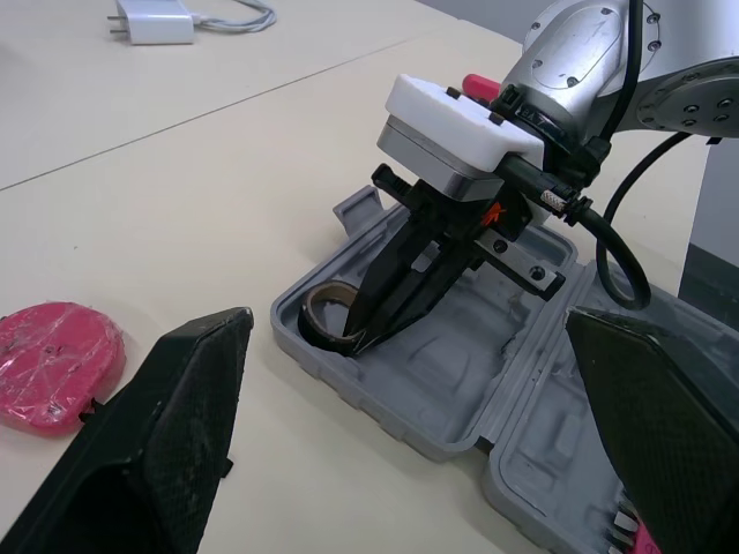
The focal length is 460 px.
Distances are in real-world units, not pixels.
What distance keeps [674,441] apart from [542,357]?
190 mm

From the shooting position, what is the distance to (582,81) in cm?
19.7

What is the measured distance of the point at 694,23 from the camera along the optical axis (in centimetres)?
18.7

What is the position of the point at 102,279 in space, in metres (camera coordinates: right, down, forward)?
(-0.154, 0.000, 0.256)

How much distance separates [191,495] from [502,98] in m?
0.19

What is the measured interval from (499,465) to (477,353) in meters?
0.07

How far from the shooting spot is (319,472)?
8.02 inches

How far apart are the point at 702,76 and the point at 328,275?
0.20 m

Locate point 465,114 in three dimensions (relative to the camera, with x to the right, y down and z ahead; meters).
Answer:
(0.029, -0.051, 0.141)

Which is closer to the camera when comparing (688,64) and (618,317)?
(618,317)

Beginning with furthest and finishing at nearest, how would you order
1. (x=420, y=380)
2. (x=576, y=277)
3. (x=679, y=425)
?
(x=576, y=277)
(x=420, y=380)
(x=679, y=425)

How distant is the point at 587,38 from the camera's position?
19.8cm

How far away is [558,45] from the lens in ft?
0.67

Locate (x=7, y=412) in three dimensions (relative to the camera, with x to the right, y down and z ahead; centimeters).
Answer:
(-14.8, 5.4, 18.2)

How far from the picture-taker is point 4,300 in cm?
24.0

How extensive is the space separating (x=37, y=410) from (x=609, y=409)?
20.9cm

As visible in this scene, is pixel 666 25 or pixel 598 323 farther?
pixel 666 25

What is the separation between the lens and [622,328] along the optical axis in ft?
0.27

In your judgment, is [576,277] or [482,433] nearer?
[482,433]

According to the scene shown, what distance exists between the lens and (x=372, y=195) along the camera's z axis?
296 mm

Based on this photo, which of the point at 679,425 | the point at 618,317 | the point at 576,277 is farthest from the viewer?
the point at 576,277

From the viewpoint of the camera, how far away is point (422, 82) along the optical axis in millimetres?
154

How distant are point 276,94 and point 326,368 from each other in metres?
0.32
